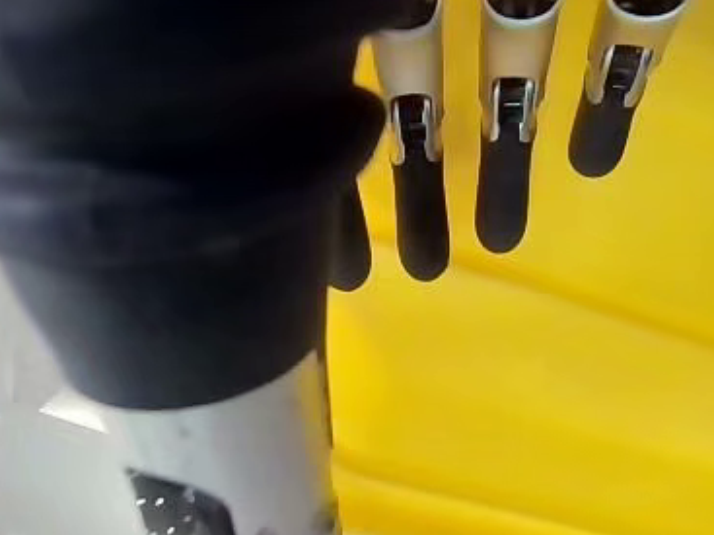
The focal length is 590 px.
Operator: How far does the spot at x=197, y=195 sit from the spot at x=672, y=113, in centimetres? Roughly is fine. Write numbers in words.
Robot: Seventeen centimetres
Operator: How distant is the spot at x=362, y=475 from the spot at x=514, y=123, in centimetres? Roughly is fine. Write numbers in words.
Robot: Twelve centimetres
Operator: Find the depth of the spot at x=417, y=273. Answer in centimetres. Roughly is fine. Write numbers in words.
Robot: Fifteen centimetres
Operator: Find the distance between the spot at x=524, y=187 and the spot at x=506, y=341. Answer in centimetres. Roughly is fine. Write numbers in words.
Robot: Five centimetres
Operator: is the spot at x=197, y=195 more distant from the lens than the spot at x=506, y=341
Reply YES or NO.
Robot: NO
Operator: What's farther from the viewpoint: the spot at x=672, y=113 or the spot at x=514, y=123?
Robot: The spot at x=672, y=113
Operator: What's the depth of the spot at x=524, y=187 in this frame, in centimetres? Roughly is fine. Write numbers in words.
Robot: Sixteen centimetres
